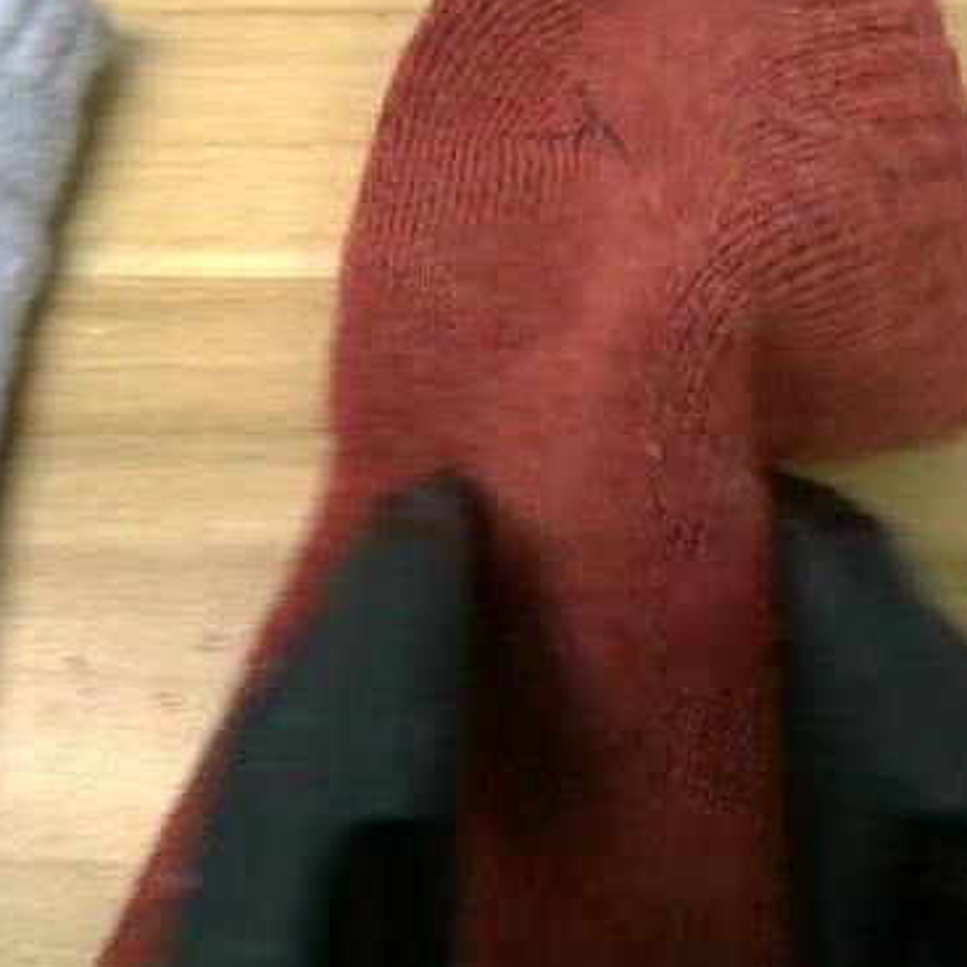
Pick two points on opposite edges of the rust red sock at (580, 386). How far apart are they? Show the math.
Physical span ≈ 5.4 cm
Edge pixels: (338, 332), (865, 450)
Span in the image = √((865 - 338)² + (450 - 332)²) = 540 px
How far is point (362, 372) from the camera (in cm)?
10.5
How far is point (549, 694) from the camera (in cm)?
8.5
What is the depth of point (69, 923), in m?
0.10
